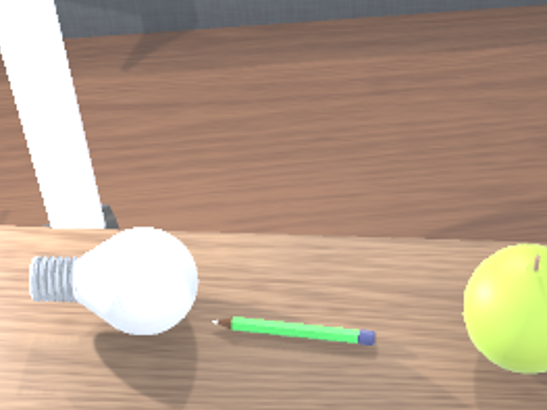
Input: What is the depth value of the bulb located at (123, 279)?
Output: Around 607 mm.
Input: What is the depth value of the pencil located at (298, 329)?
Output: Around 634 mm.
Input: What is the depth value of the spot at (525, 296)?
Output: Around 575 mm.
